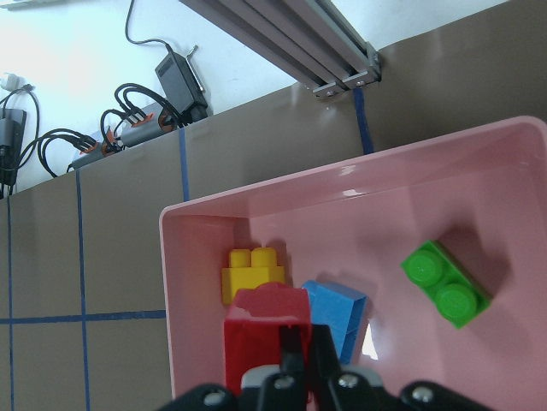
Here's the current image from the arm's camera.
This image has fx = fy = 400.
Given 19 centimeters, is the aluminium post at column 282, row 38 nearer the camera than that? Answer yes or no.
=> No
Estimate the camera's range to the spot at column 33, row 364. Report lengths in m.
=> 0.693
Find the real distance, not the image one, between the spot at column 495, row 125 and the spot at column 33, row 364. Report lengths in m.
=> 0.789
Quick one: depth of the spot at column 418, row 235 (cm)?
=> 34.9
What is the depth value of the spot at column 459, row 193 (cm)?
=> 33.2
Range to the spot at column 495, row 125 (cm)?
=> 23.3
